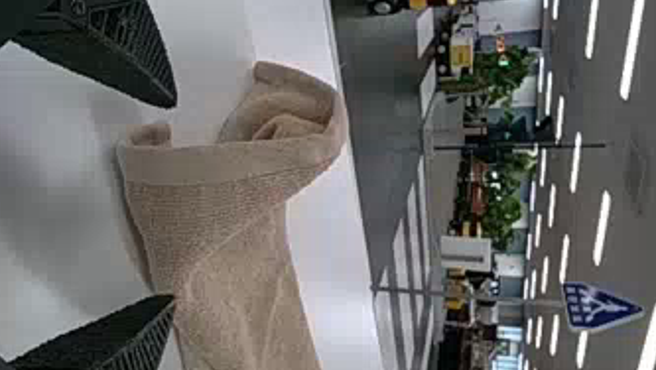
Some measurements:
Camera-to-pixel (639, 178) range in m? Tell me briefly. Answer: About 4.92 meters.
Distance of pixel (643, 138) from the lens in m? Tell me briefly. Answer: Approximately 4.84 meters.
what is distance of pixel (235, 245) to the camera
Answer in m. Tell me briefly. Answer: Its depth is about 0.31 meters.
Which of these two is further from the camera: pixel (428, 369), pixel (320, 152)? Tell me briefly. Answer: Pixel (428, 369) is further.
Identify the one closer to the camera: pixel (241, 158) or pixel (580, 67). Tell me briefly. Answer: Pixel (241, 158) is the nearer one.
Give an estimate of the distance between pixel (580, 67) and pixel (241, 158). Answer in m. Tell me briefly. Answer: The distance is about 9.74 meters.
